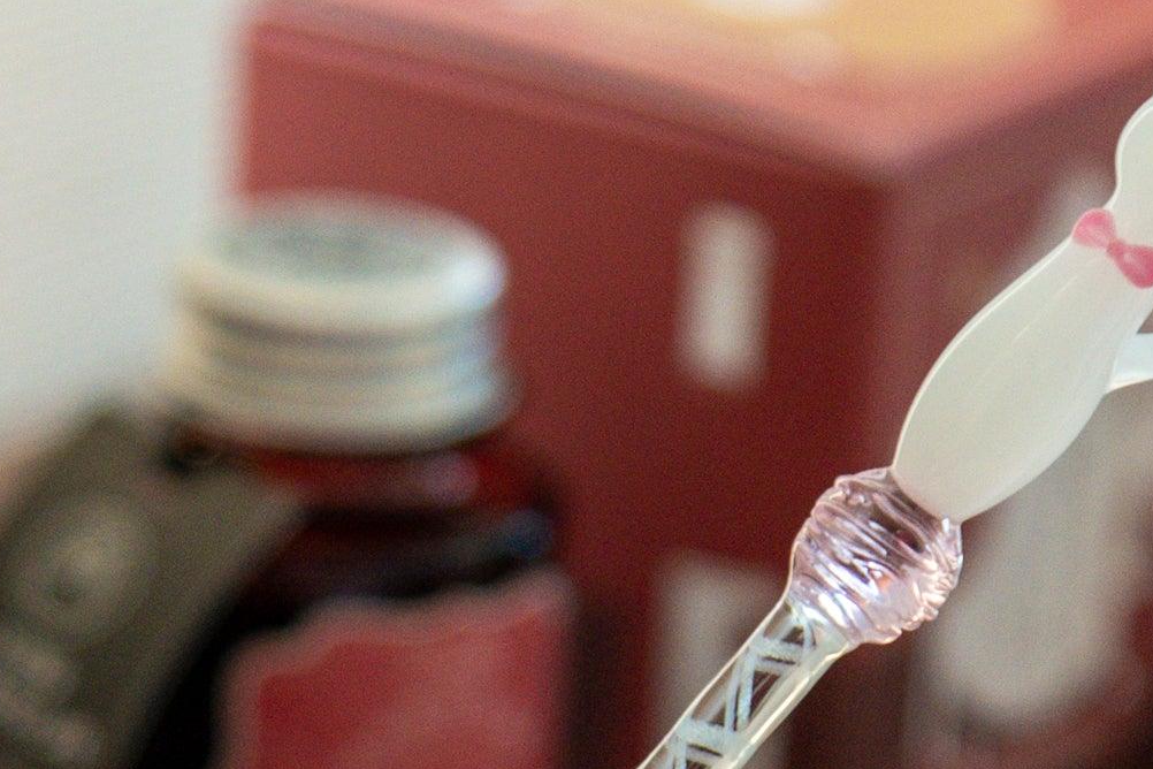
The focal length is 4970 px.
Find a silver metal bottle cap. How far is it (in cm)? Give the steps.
Position in the image: (338, 325)
Opposite edges: (173, 325), (495, 329)
Size in pixels = √((495 − 173)² + (329 − 325)²) = 322 px
Real size ≈ 3.3 cm
Depth = focal length × real size / size in pixels = 4970 × 3.3 / 322 = 50.9 cm
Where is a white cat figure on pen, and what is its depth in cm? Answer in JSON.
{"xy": [1093, 295], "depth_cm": 32.5}
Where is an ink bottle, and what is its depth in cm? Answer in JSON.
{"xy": [361, 587], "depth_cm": 50.7}
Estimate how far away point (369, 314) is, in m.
0.50
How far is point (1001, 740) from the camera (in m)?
0.58
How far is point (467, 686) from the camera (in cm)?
51.4
